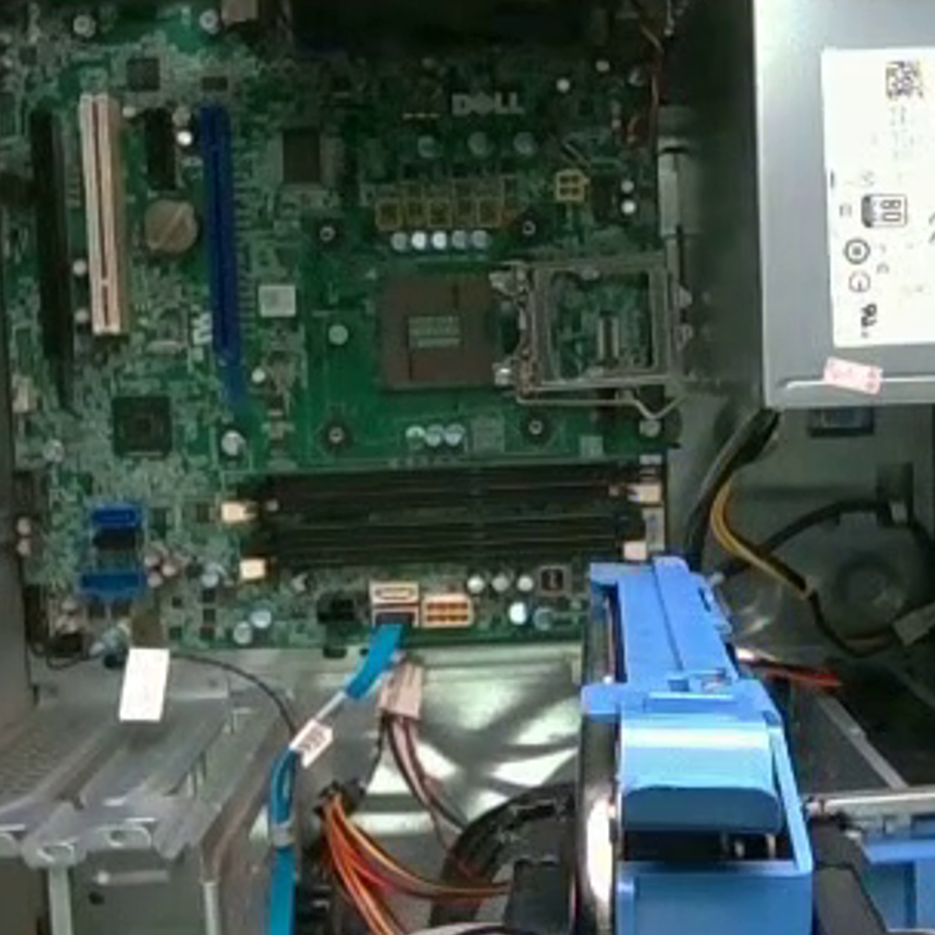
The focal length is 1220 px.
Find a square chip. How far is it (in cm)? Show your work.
Position in the image: (438, 318)
Endpoints: (379, 332), (496, 332)
Size in pixels = 496 − 379 = 117 px
True size ≈ 4.3 cm
Depth = focal length × true size ÷ size in pixels = 1220 × 4.3 ÷ 117 = 44.8 cm
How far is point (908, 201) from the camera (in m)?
0.32
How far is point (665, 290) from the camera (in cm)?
44.1
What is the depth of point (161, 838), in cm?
32.8
